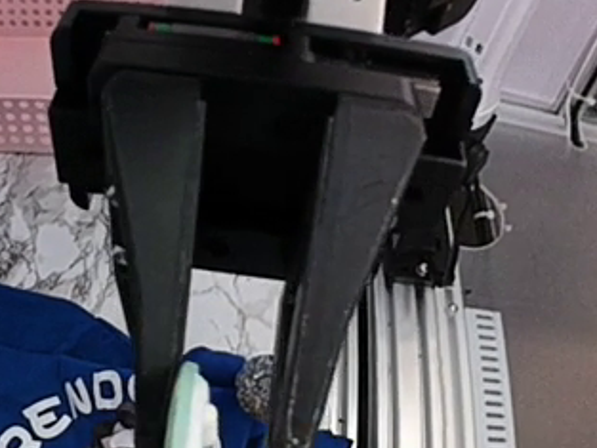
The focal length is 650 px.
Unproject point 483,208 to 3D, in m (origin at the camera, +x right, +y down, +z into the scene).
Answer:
(0.199, -0.016, 0.684)

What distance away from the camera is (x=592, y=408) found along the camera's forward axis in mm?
561

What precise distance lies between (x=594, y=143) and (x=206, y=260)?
768 millimetres

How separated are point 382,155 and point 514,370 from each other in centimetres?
50.3

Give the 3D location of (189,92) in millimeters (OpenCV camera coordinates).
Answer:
(-21, -26, 126)

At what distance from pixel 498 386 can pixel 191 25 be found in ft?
1.640

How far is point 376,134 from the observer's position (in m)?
0.126

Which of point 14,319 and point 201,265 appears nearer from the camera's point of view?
point 201,265

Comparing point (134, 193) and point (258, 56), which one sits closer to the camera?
point (134, 193)

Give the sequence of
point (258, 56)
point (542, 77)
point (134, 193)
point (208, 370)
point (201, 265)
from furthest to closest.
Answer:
point (542, 77) → point (208, 370) → point (201, 265) → point (258, 56) → point (134, 193)

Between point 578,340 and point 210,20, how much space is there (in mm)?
576

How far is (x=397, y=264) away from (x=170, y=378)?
1.680 feet

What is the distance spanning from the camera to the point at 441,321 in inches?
23.18

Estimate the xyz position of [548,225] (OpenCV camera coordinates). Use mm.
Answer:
(279, 3, 692)

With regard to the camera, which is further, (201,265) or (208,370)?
(208,370)

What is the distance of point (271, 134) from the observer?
140mm

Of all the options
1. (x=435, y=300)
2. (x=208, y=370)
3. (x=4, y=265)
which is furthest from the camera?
(x=435, y=300)

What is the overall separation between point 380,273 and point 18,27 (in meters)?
0.486

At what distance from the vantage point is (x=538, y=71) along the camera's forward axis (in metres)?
0.788

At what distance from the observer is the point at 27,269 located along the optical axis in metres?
0.516

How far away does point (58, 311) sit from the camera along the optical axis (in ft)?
1.602

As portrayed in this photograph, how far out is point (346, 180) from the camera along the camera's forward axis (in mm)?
122

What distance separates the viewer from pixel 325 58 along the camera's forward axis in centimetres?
14.6
